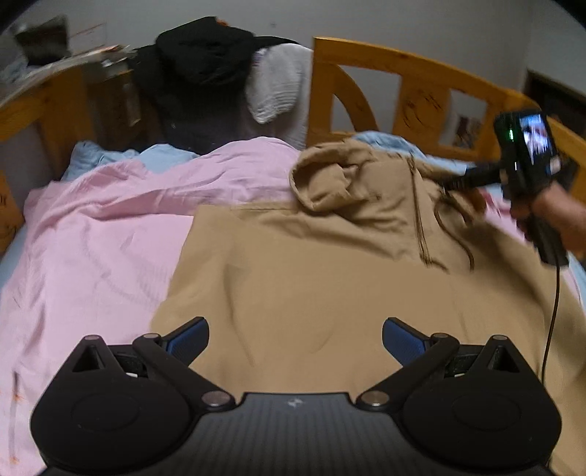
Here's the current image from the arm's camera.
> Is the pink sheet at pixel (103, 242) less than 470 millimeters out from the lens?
yep
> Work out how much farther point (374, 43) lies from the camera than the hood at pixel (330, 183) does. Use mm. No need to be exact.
1181 millimeters
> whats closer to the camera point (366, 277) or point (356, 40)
point (366, 277)
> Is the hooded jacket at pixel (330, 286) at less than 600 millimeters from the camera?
yep
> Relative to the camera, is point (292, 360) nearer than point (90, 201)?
yep
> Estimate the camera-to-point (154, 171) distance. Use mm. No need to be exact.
371 millimeters
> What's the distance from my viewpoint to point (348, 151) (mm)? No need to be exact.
338 millimeters
